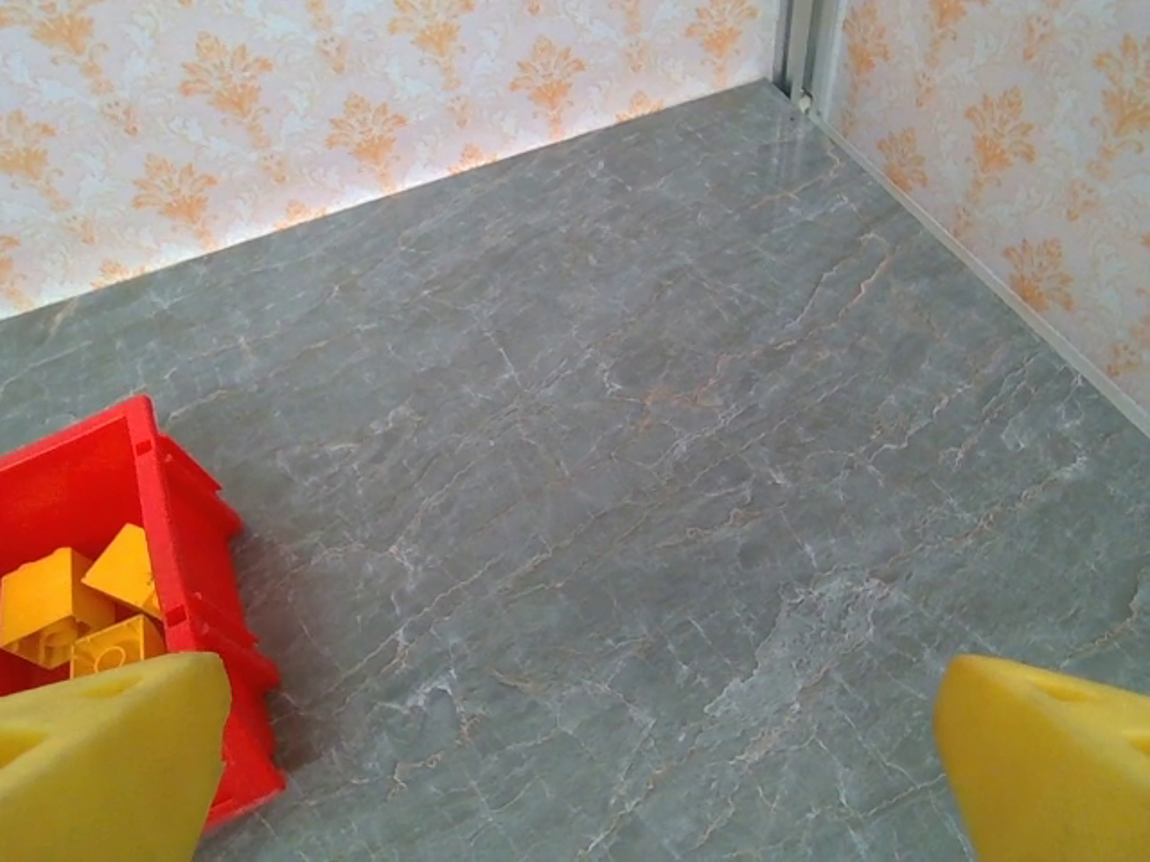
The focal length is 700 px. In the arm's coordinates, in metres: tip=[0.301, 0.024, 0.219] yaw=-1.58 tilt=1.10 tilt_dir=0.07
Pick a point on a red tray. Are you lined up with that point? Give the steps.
Red tray: at (105, 474)
Going straight down, the gripper lands at: (674, 852)
Error right in the image ≈ -0.251 m
Error up in the image ≈ 0.150 m
Image right, in the arm's axes = (cos(yaw), sin(yaw)) = (cos(-1.58), sin(-1.58)) = (-0.009, -1.000)
Image up, in the arm's axes = (-sin(yaw), cos(yaw)) = (1.000, -0.009)
Move = error right * image right + error up * image up = -0.251 * (-0.009, -1.000) + 0.150 * (1.000, -0.009) = (0.152, 0.250) m
New position = tip + move = (0.301, 0.024) + (0.152, 0.250) = (0.453, 0.274) m
Length of the move = sqrt(0.152^2 + 0.250^2) = 0.293 m
Lined up (within 0.02 m)? 0.293 >= 0.02, so no
